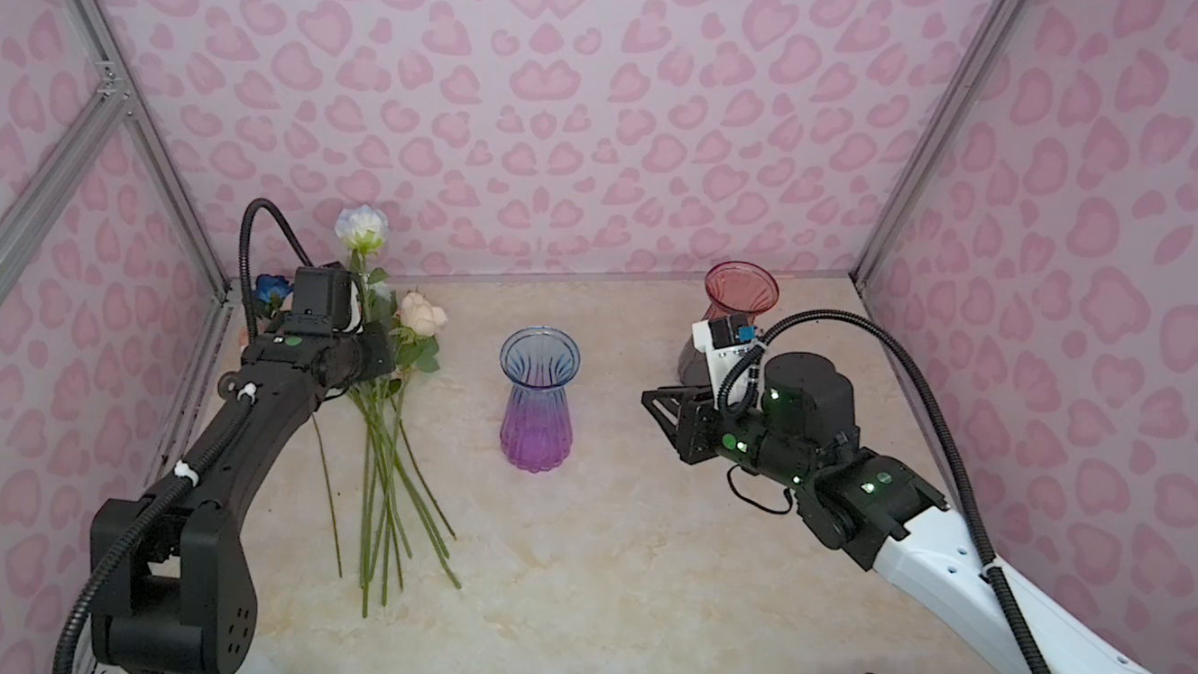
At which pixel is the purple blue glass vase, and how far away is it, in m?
(539, 364), 0.895 m
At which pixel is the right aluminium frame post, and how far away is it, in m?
(990, 65), 0.924 m
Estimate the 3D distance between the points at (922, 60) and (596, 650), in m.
0.920
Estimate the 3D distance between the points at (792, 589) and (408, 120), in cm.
85.3
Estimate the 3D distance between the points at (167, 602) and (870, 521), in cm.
52.0
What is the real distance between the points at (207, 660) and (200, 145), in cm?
83.6
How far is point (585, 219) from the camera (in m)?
1.171
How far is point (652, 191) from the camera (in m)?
1.127
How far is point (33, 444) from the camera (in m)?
0.816
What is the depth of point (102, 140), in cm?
88.8
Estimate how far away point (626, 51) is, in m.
0.949
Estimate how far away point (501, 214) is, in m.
1.165
